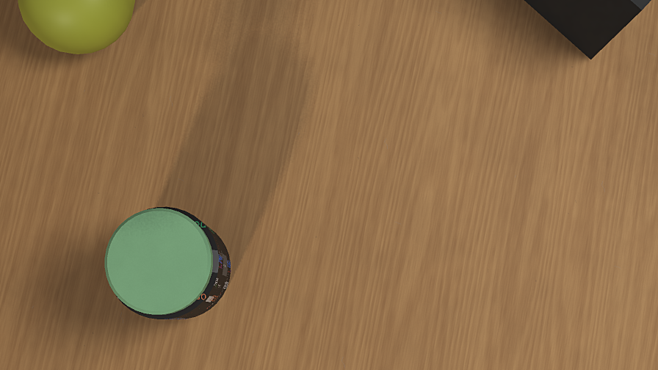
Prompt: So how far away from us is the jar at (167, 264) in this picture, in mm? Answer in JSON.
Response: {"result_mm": 610}

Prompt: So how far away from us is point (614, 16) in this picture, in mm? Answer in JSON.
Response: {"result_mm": 657}

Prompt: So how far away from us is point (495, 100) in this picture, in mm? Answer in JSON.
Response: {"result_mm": 736}

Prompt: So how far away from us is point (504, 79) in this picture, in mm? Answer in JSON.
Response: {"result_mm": 738}

